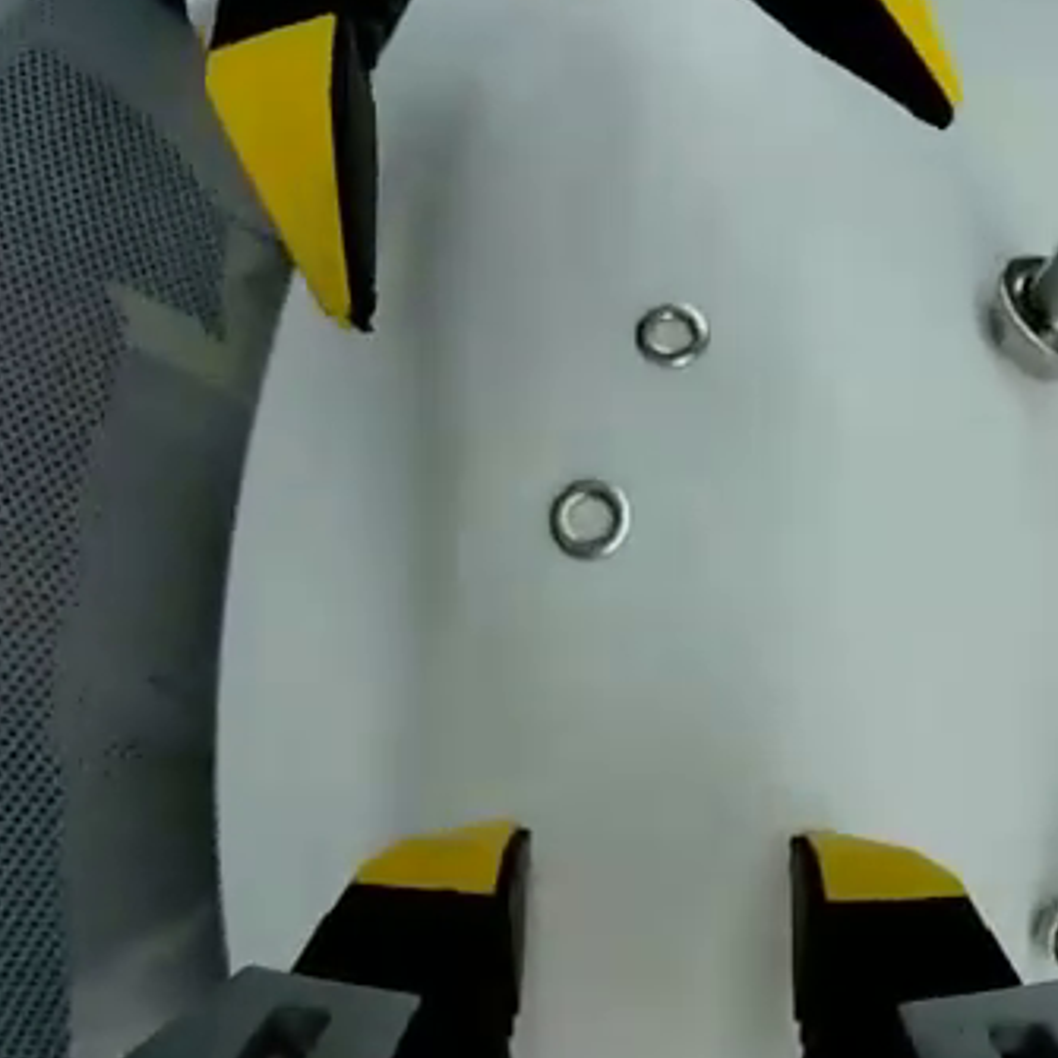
Would turning the camera right swing it toward or away from the large bolt at pixel <1046, 311>?
=> toward
Suppose wrapping paper unrolled sideways across the frame reached the small washer at pixel <592, 513> first and the large bolt at pixel <1046, 311> second. Which edge, right or left, did it start at?
=> left
